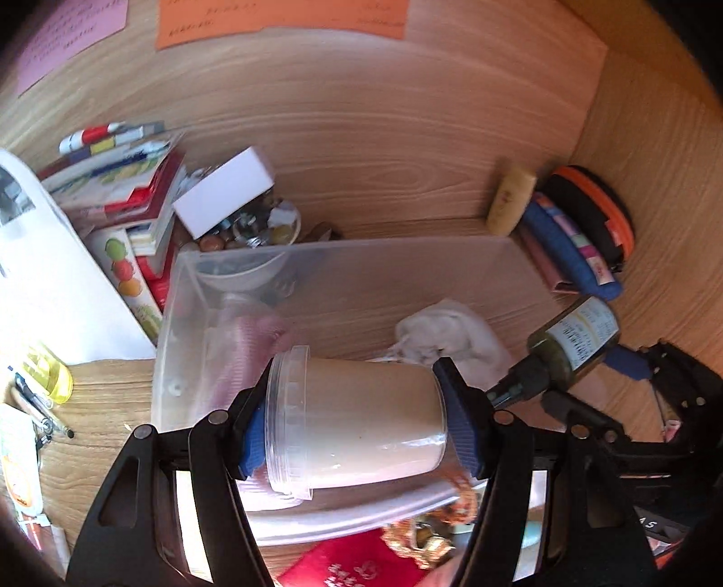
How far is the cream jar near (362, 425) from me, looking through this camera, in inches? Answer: 3.3 in.
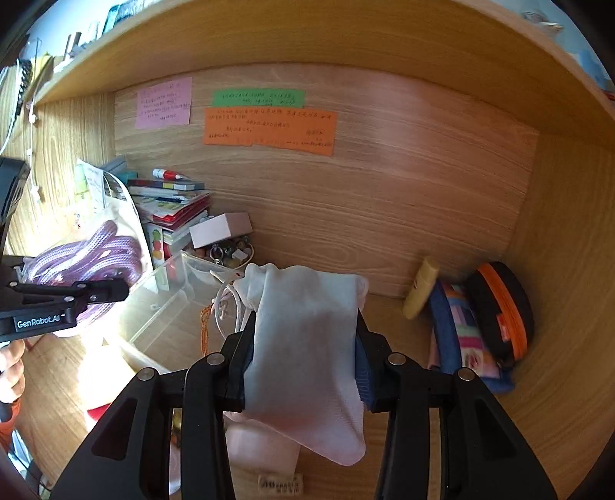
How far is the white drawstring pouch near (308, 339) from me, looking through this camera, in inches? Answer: 3.7 in.
